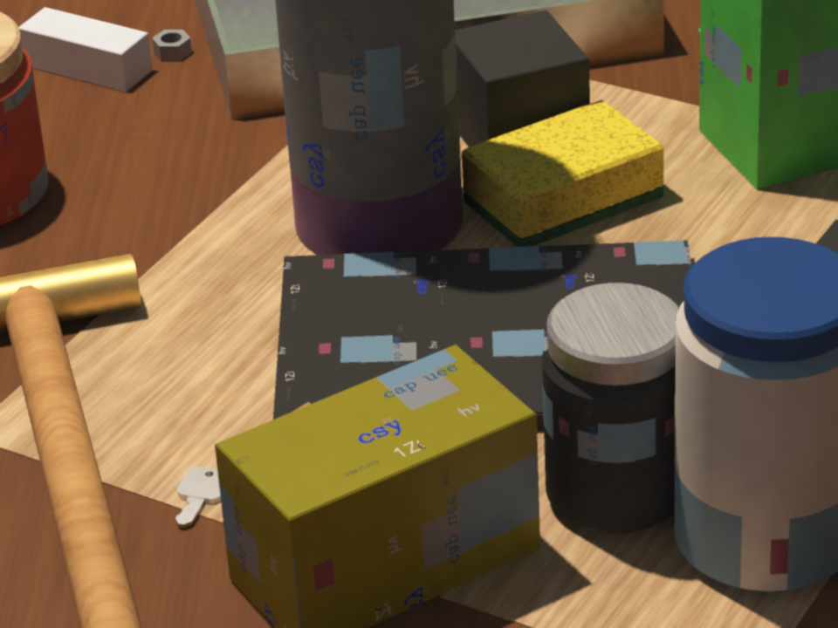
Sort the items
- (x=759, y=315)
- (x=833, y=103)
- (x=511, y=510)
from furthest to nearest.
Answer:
(x=833, y=103) → (x=511, y=510) → (x=759, y=315)

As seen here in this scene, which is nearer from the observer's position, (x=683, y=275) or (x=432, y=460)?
(x=432, y=460)

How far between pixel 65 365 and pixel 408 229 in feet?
0.639

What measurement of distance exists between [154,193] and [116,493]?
256 millimetres

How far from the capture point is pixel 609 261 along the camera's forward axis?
140.6 centimetres

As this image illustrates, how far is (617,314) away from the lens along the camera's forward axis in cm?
121.6

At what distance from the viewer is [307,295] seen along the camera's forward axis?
1.394m

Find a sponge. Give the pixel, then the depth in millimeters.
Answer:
[562, 174], 1432 millimeters

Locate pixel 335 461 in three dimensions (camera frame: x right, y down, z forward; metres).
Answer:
(-0.035, 0.062, 1.175)

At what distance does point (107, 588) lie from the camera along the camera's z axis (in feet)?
3.916

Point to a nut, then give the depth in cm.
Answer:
(172, 45), 160.7 cm

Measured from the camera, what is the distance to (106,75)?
1.587m

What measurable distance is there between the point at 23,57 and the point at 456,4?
29.7cm

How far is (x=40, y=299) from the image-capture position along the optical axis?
137.7cm

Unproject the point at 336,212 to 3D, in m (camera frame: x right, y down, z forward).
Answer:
(-0.042, -0.051, 1.415)

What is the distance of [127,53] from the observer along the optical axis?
157.7 cm

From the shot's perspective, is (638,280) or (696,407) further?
(638,280)

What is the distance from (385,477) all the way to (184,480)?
0.508ft

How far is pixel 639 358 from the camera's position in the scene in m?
1.190
